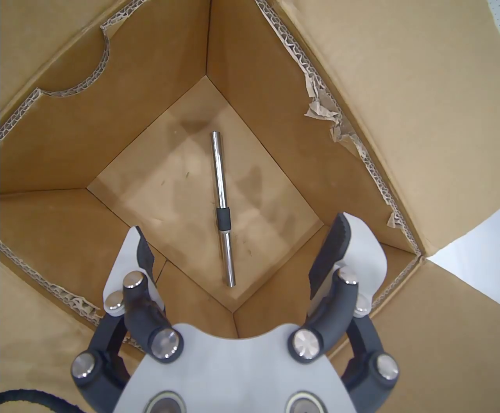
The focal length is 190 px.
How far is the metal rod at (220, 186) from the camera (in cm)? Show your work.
Physical span ≈ 22.6 cm
Edges: (214, 131), (231, 287)
Apparent span = √((231 − 214)² + (287 − 131)²) = 157 px
Distance = focal length × physical span ÷ apparent span = 190 × 22.6 ÷ 157 = 27.4 cm
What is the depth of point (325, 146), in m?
0.164
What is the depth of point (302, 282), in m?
0.262
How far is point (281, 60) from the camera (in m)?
0.128
